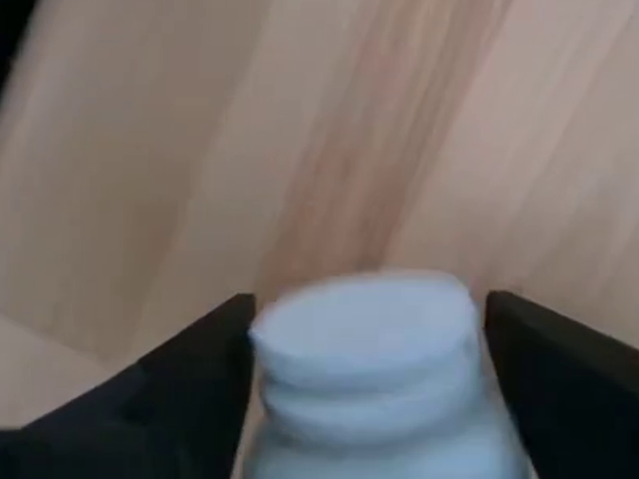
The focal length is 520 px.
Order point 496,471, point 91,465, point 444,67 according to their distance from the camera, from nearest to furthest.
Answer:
point 91,465
point 496,471
point 444,67

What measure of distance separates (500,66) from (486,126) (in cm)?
1.3

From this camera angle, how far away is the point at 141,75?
0.11 m

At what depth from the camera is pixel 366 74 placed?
0.354ft

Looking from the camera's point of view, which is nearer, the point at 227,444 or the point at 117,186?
the point at 227,444

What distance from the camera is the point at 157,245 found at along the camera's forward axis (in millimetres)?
116

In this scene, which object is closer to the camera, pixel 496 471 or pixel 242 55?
pixel 496 471

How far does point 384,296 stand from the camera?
0.326 feet

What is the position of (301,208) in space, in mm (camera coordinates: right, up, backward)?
(-4, 7, -113)

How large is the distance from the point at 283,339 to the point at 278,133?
44mm

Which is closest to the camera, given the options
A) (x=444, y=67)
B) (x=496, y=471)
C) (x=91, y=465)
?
(x=91, y=465)

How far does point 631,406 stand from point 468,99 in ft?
0.22

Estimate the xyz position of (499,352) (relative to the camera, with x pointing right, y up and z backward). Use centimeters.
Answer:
(3.5, -2.2, -9.9)

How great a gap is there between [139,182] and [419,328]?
69 millimetres

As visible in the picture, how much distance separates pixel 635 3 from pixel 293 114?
73 millimetres

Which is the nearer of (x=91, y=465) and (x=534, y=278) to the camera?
(x=91, y=465)

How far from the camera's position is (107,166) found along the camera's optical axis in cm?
11.5

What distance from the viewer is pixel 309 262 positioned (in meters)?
0.11

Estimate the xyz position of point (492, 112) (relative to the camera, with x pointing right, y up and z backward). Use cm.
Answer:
(3.6, 2.7, -10.7)

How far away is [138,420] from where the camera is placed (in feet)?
0.19

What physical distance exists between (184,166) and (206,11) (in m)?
0.03

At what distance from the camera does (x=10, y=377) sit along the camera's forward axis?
123 mm

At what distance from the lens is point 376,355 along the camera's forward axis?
0.09 metres
